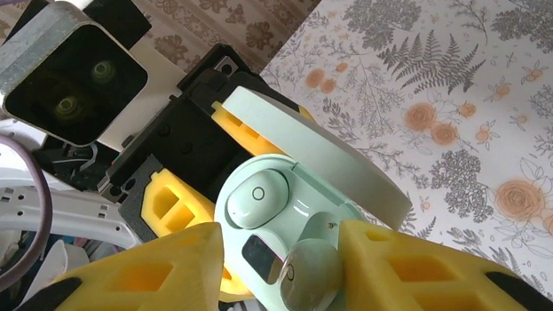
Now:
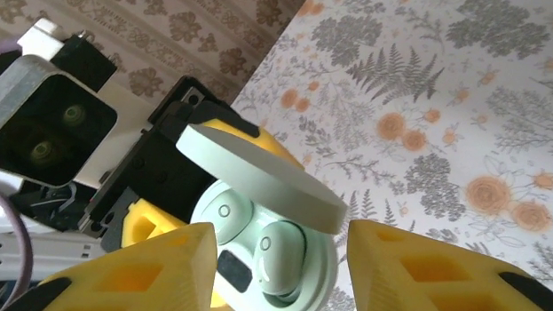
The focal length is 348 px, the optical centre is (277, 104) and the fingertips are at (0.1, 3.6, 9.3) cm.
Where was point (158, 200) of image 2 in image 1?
[182, 172]
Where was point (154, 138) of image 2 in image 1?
[182, 105]
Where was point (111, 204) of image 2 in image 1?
[133, 170]
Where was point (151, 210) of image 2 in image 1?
[174, 181]
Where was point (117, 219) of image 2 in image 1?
[138, 186]
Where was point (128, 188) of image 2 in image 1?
[151, 156]
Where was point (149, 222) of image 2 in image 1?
[172, 194]
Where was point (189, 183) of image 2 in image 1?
[216, 158]
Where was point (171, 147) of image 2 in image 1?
[200, 117]
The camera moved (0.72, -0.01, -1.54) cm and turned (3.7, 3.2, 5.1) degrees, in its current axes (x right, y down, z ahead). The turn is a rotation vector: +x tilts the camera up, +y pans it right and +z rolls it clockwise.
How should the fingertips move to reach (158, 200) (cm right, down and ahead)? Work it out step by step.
In image 1: (182, 172)
Lens distortion: small
Without the rotation = (182, 172) rotated by (-3.7, -3.2, -5.1) degrees = (167, 206)
Shift in x = 167 - 158 = 9 px, too small to triangulate
Estimated depth ≈ 17.3 cm
Right of the camera = (x - centre x) * depth / focal length = (158 - 277) * 17.3 / 348 = -5.9 cm
Down from the camera = (y - centre y) * depth / focal length = (200 - 104) * 17.3 / 348 = 4.8 cm
From the fingertips = (right, down, depth) - fingertips = (-5.9, 4.8, 17.3) - (0.1, 3.6, 9.3) = (-6.0, 1.2, 8.0) cm
Between the fingers? no
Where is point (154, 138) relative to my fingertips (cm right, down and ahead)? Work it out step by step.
In image 1: (182, 105)
Lens distortion: small
Without the rotation = (182, 105) rotated by (-3.7, -3.2, -5.1) degrees = (162, 137)
Shift in x = 162 - 154 = 8 px, too small to triangulate
Estimated depth ≈ 17.7 cm
Right of the camera = (x - centre x) * depth / focal length = (154 - 277) * 17.7 / 348 = -6.3 cm
Down from the camera = (y - centre y) * depth / focal length = (138 - 104) * 17.7 / 348 = 1.7 cm
From the fingertips = (right, down, depth) - fingertips = (-6.3, 1.7, 17.7) - (0.1, 3.6, 9.3) = (-6.4, -1.9, 8.4) cm
Between the fingers? no
